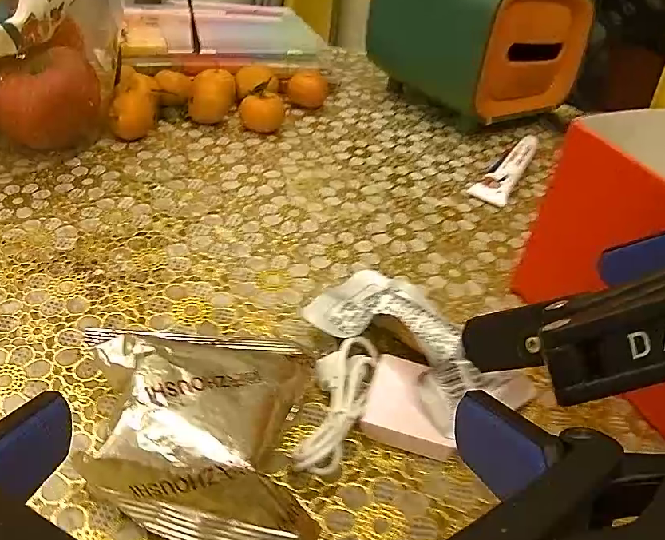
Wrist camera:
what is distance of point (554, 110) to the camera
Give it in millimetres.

570 millimetres or so.

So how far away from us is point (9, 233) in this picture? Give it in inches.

It's about 12.2 inches away.

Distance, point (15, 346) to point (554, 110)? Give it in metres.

About 0.533 metres, straight-line.

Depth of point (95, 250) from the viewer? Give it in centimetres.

The depth is 31.2 centimetres.

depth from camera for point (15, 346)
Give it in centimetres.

Roughly 24.7 centimetres.

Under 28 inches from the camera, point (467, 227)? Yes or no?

Yes

